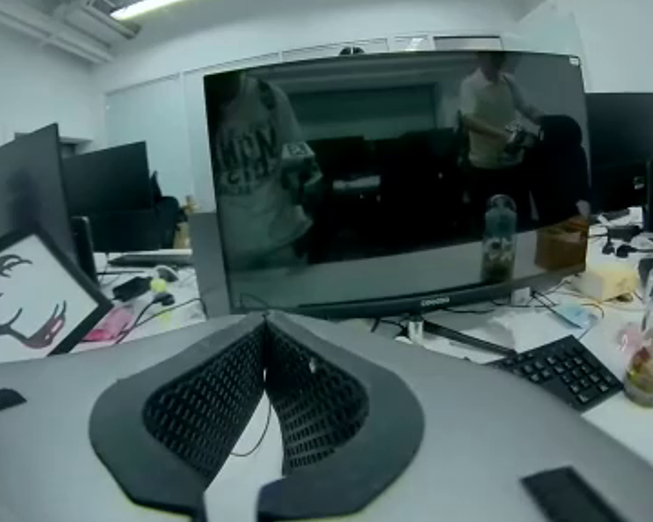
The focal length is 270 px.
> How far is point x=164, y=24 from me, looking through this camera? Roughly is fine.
The camera is separated from point x=164, y=24 by 2178 millimetres.
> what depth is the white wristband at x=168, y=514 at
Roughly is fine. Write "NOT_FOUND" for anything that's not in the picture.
NOT_FOUND
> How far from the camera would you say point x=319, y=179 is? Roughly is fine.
Point x=319, y=179 lies at roughly 351 millimetres from the camera.
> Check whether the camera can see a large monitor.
Yes
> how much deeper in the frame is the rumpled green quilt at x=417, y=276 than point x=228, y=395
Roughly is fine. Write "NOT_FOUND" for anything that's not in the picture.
NOT_FOUND
